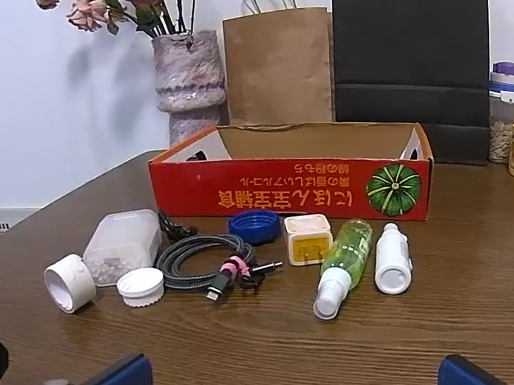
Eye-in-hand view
[request] Which side of the white bottle at <393, 264> would you tap to send it toward the middle of the picture, right or left?
a) right b) left
[reply] a
[request] Which way would a fan aimed from the white bottle at <393, 264> at the charger push the air, right or left as seen by the camera?
a) right b) left
[reply] b
